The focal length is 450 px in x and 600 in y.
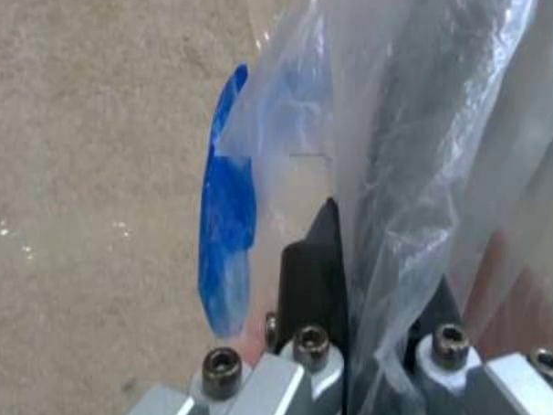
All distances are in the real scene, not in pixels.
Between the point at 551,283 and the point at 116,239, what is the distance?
1.354ft

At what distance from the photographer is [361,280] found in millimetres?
107

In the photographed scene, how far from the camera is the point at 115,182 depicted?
500 mm

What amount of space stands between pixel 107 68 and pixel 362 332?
51.5cm

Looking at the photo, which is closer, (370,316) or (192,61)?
(370,316)

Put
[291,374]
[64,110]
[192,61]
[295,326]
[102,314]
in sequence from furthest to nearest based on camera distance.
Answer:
[192,61]
[64,110]
[102,314]
[295,326]
[291,374]

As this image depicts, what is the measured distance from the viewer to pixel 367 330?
100mm

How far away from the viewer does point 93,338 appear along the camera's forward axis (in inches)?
17.30

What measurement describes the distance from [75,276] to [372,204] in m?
0.41

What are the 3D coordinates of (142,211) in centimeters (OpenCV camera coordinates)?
(-14.4, 0.4, 49.7)

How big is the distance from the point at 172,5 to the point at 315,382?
1.898ft

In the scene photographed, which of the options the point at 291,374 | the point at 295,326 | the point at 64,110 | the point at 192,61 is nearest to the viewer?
the point at 291,374

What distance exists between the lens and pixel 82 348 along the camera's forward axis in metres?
0.43

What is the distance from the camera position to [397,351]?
0.315 ft

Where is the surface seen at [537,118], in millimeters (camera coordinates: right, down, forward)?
(75, -19, 122)

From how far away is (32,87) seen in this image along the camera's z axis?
0.51 m

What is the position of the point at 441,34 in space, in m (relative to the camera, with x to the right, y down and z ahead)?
(0.041, -0.032, 0.108)

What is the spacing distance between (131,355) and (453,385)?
0.41 meters

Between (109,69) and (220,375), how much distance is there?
20.28 inches

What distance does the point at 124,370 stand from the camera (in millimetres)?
437

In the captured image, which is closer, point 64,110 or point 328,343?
point 328,343

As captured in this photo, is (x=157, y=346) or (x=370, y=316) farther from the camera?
(x=157, y=346)

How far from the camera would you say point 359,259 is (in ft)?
0.36
